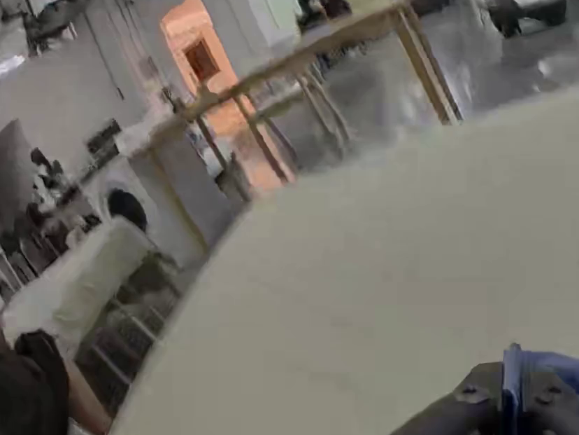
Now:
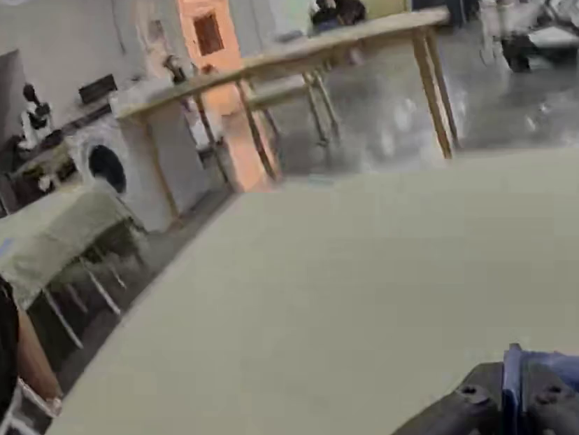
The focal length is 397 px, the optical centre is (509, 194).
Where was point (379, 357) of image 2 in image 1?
[394, 326]
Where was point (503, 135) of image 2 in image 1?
[504, 100]
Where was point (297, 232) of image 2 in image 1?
[309, 226]
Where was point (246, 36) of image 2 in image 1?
[238, 54]
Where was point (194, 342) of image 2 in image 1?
[226, 347]
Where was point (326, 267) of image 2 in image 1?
[339, 253]
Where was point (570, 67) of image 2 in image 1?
[561, 24]
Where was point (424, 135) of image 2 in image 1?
[430, 118]
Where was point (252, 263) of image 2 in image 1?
[271, 263]
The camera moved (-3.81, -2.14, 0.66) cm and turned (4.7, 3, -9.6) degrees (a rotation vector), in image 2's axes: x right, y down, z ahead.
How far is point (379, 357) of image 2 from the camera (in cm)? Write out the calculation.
In image 1: (394, 326)
Lens distortion: too large to triangulate
Depth by eye ≈ 42.0 cm
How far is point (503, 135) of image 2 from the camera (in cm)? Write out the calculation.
In image 1: (504, 100)
Lens distortion: small
With the camera's turn undone = (504, 100) rotated by (-4.7, -3, 9.6) degrees = (496, 132)
Disparity in x = 496 − 503 = -7 px, too small to triangulate
Depth by eye ≈ 234.4 cm
